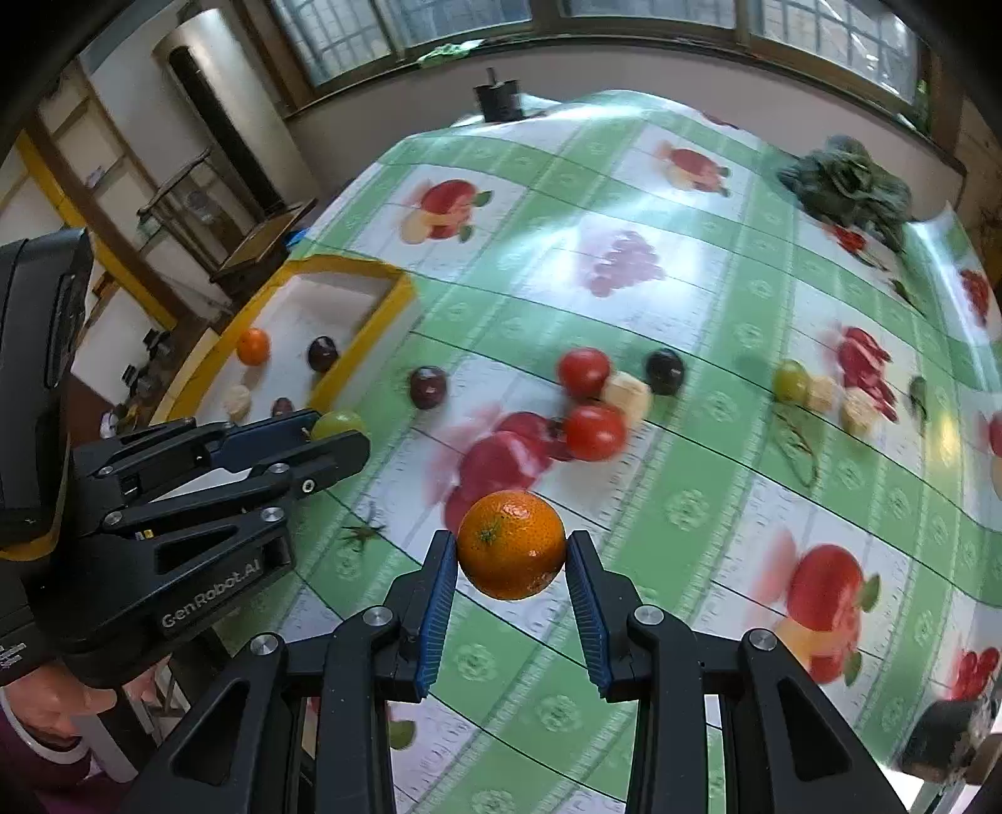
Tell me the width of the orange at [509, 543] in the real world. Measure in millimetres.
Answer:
~33 mm
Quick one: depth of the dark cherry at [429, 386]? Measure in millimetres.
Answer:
~239 mm
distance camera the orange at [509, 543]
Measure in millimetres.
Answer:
~109 mm
